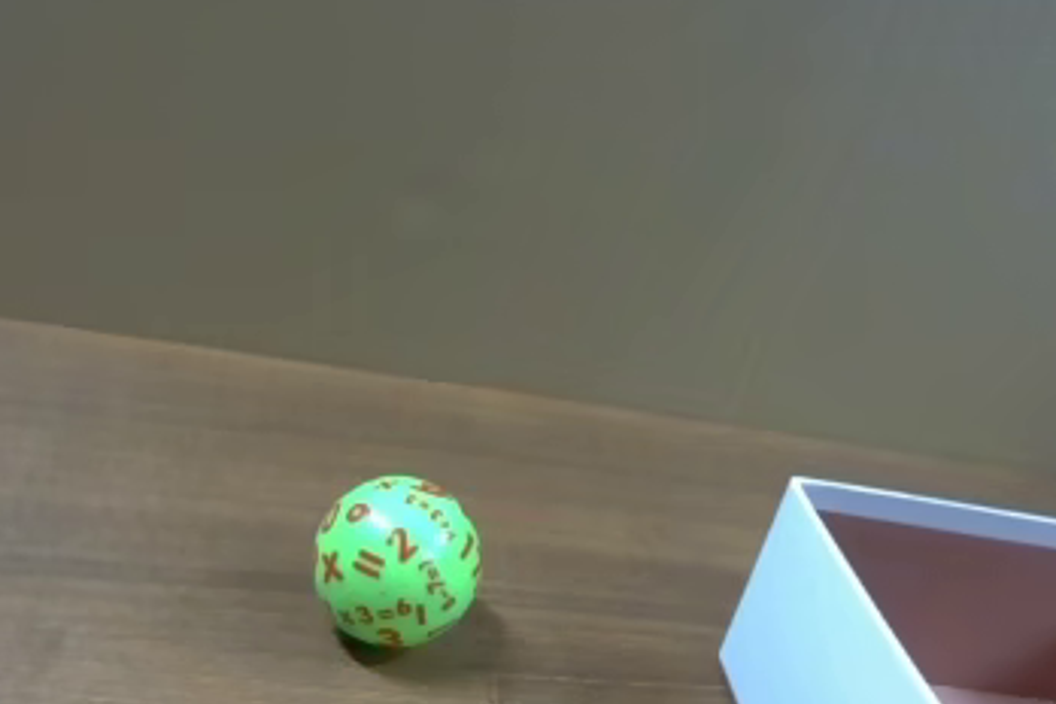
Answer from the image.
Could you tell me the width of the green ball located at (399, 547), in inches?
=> Maybe 2.4 in.
